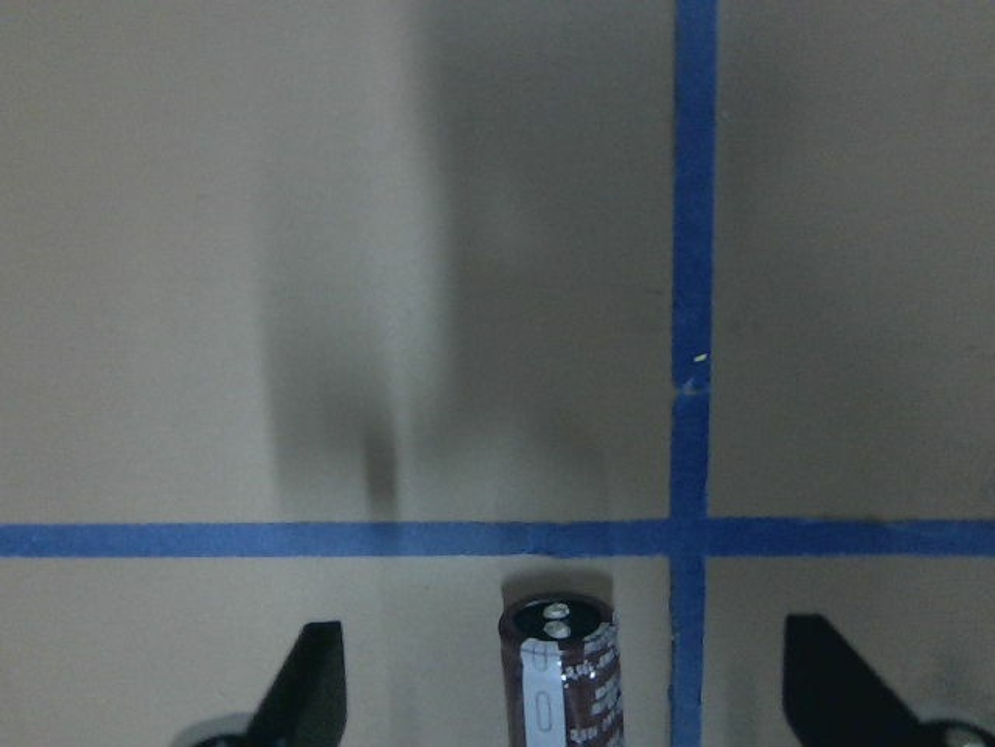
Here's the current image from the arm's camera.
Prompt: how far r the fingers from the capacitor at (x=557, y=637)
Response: about 0.023 meters

